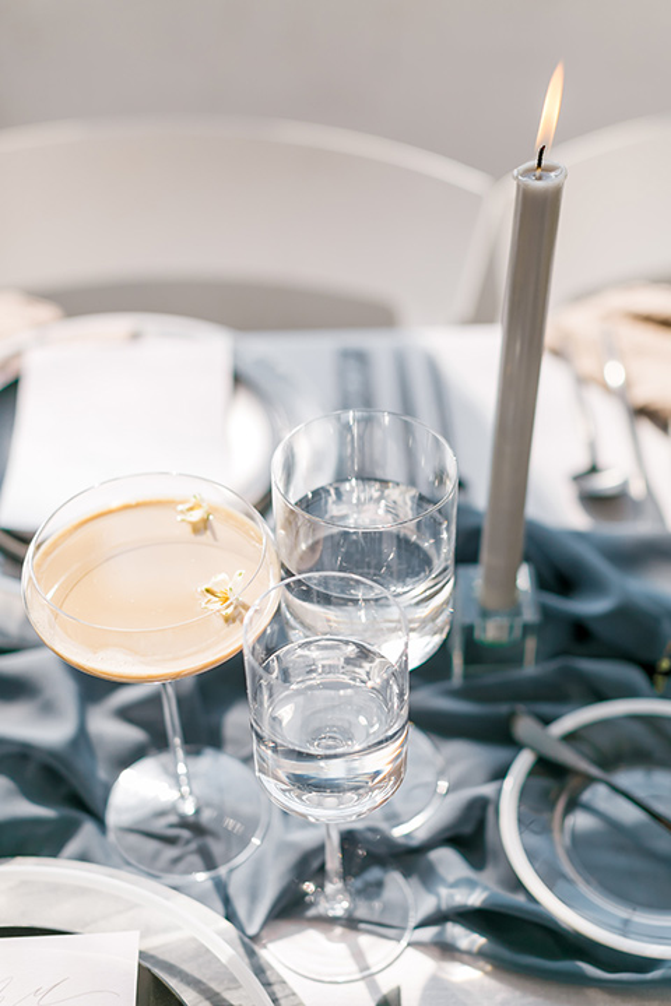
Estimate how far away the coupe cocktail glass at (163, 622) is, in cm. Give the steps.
Opposite edges: (153, 474), (153, 876)
Actual size across the line of sight ≈ 25.7 cm
Size in pixels = 876 - 474 = 402 px
Focal length ≈ 970 px
Depth = focal length · actual size / size in pixels = 970 · 25.7 / 402 = 62.0 cm
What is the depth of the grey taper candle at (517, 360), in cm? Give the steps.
Opposite edges: (546, 161), (497, 614)
Actual size across the line of sight ≈ 28.8 cm
Size in pixels = √((546 - 497)² + (614 - 161)²) = 456 px
Depth = focal length · actual size / size in pixels = 970 · 28.8 / 456 = 61.3 cm
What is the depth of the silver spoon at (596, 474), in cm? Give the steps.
Opposite edges: (569, 365), (627, 488)
Actual size across the line of sight ≈ 12.4 cm
Size in pixels = √((627 - 569)² + (488 - 365)²) = 136 px
Depth = focal length · actual size / size in pixels = 970 · 12.4 / 136 = 88.4 cm
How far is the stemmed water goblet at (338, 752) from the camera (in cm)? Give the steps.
Opposite edges: (325, 572), (333, 981)
Actual size across the line of sight ≈ 23.8 cm
Size in pixels = √((333 - 325)² + (981 - 572)²) = 409 px
Depth = focal length · actual size / size in pixels = 970 · 23.8 / 409 = 56.4 cm
